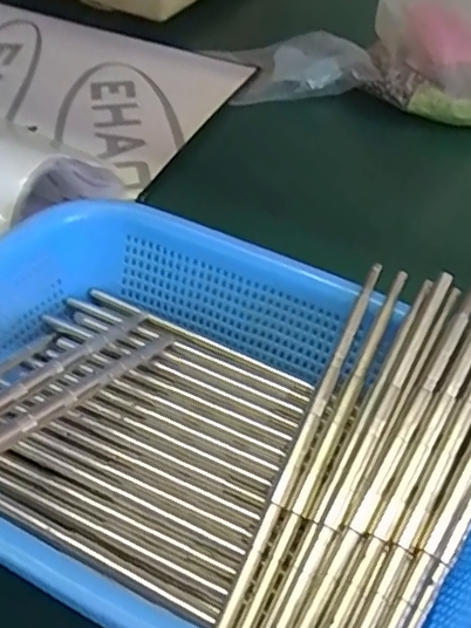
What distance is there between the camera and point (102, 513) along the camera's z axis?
1.023 ft

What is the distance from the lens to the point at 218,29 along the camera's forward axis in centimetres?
91.6

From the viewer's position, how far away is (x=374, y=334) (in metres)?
0.34

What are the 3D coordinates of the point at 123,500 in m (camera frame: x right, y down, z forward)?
(-0.053, 0.089, 0.321)

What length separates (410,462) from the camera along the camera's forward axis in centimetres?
29.9

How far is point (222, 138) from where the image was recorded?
634mm

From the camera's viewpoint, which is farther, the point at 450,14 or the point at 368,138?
the point at 368,138

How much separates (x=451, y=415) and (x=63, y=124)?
1.442ft

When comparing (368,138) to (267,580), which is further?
(368,138)

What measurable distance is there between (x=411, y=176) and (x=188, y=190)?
0.26 meters

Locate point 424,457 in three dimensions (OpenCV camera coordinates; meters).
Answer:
(0.083, 0.064, 0.300)

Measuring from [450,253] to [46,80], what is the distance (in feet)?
1.46

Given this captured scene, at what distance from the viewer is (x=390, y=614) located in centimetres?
26.9

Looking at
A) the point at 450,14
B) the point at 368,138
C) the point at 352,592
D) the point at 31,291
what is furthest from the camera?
the point at 368,138

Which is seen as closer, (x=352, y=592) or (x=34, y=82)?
(x=352, y=592)

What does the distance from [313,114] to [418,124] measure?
113 millimetres

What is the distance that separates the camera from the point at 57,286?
405mm

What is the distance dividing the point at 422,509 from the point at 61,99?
20.08 inches

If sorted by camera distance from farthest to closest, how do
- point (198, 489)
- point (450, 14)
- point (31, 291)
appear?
point (450, 14) > point (31, 291) > point (198, 489)

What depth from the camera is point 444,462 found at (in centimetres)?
29.7

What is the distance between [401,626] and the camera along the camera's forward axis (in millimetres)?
269

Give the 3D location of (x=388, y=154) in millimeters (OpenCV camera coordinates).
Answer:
(157, -164, 705)

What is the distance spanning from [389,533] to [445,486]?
1.27 inches
